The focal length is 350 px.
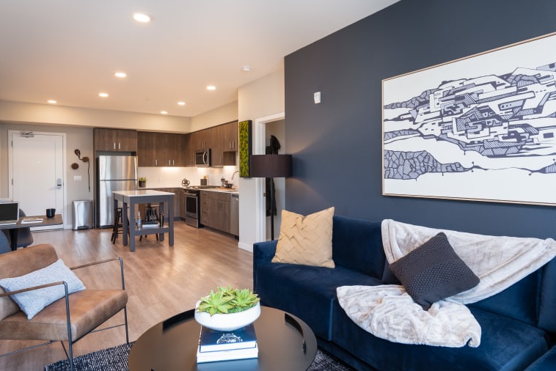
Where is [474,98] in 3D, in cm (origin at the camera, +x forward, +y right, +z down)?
(242, 138, -61)

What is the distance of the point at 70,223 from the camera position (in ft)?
25.5

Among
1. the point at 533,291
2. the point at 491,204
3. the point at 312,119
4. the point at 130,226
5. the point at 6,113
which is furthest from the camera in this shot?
the point at 6,113

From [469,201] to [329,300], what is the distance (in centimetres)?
124

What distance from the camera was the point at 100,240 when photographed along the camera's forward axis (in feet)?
20.7

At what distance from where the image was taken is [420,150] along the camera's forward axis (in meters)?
2.77

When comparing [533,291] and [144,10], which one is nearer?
[533,291]

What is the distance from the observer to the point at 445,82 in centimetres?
258

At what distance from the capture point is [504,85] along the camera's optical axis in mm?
2255

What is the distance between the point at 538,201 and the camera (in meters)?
2.14

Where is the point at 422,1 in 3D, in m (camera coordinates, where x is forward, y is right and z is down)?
(2.73, 1.16, -1.48)

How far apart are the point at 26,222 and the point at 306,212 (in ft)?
9.57

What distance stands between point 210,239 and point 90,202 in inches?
126

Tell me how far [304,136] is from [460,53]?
1908 mm

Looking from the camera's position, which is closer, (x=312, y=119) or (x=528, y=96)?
(x=528, y=96)

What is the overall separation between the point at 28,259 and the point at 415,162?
290 cm

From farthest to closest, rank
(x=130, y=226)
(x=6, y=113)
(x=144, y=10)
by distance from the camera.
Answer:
(x=6, y=113) > (x=130, y=226) > (x=144, y=10)

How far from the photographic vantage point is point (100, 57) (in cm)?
417

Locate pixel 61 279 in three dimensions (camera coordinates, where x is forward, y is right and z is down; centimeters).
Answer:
(231, -142, 62)

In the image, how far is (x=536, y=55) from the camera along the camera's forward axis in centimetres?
211

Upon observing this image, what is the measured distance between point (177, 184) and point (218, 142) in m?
2.48

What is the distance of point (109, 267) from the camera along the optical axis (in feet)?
14.8
